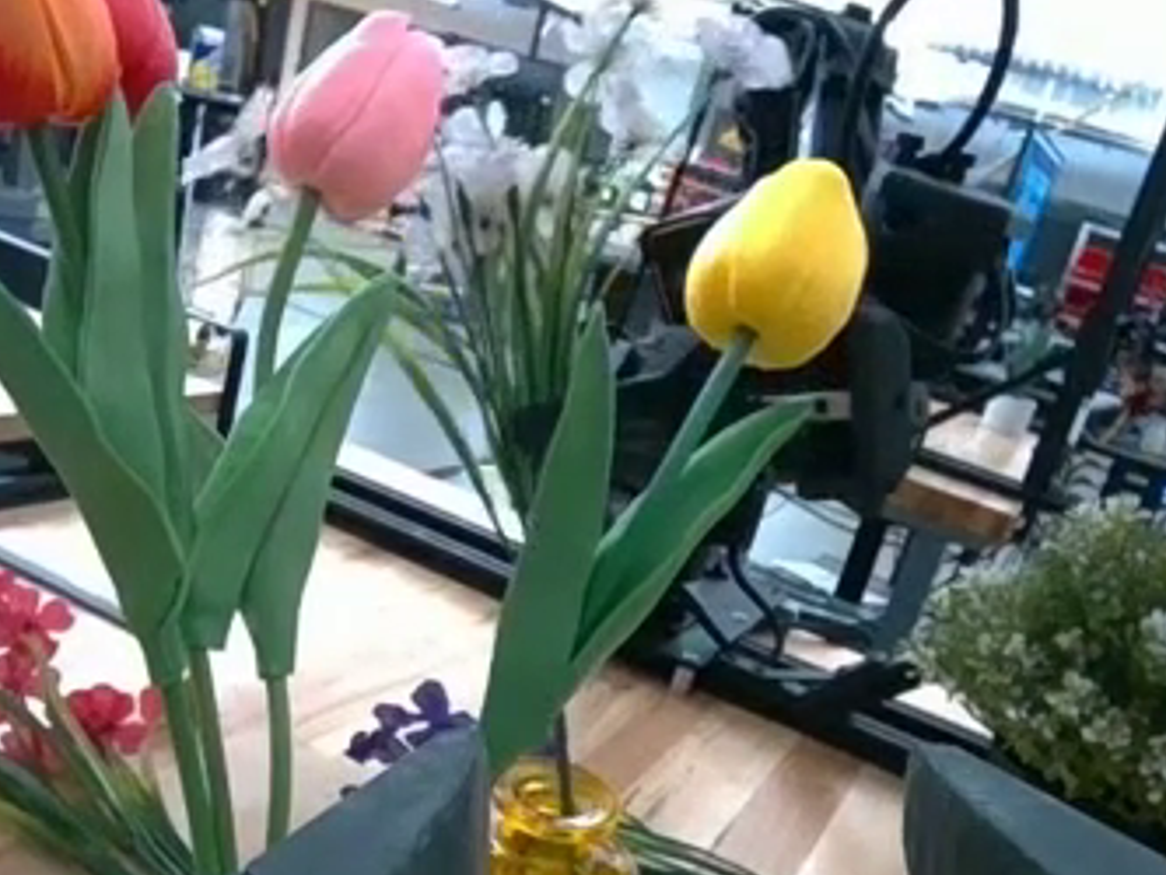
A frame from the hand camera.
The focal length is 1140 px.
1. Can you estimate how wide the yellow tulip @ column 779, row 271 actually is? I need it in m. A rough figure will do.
0.04 m
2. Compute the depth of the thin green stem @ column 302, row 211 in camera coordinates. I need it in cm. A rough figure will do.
24 cm
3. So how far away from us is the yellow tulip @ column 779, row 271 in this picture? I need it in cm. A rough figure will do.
21 cm
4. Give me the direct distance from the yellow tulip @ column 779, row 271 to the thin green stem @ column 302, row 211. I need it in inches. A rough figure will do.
4 in
